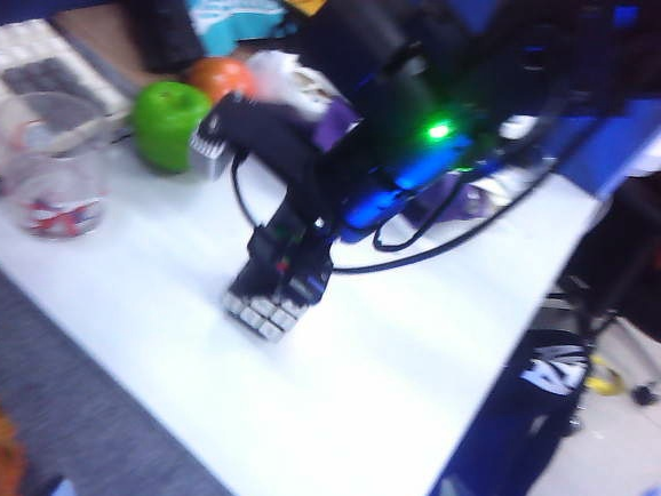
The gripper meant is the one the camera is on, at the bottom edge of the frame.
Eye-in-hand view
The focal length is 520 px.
Input: How far do I need to slide sideways to line up with the green apple near (169, 109)?
[a] right: 11.7 cm
[b] left: 11.7 cm
Output: [b] left: 11.7 cm
Input: How far ahead of the fingertips is the green apple near (169, 109), measured along the gripper's pointing direction?
[a] 89.0 cm
[b] 41.8 cm
Output: [b] 41.8 cm
